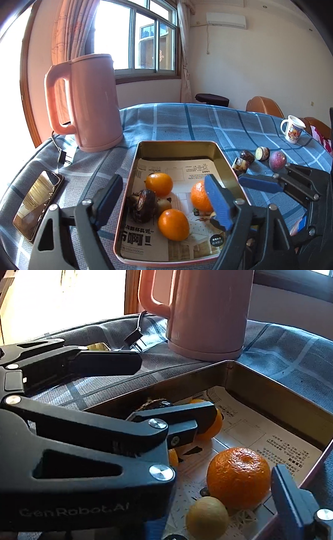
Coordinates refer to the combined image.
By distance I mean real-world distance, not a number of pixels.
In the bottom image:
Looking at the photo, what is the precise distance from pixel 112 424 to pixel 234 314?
0.316 meters

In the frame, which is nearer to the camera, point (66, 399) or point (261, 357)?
point (66, 399)

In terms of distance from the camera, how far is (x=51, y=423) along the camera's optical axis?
0.261 feet

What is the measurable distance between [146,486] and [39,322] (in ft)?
4.172

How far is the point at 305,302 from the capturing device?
100.4 centimetres

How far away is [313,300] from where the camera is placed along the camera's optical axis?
0.997 m

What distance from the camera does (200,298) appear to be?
32.3cm

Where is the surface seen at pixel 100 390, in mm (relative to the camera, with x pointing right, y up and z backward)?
(-81, 17, -273)

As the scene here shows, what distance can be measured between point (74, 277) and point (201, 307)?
3.037 feet

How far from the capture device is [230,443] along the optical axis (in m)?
0.209

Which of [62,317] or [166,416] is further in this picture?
[62,317]

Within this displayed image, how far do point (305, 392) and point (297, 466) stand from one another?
0.154m

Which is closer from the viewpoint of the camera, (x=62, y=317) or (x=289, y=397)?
(x=289, y=397)

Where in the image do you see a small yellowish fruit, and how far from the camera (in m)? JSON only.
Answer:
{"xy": [207, 518], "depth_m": 0.125}

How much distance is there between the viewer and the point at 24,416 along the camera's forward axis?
0.078 m

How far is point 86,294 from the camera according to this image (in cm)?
98.9

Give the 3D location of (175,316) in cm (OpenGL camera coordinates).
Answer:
(1.0, 14.6, -36.2)

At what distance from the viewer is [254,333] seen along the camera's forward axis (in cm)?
42.1
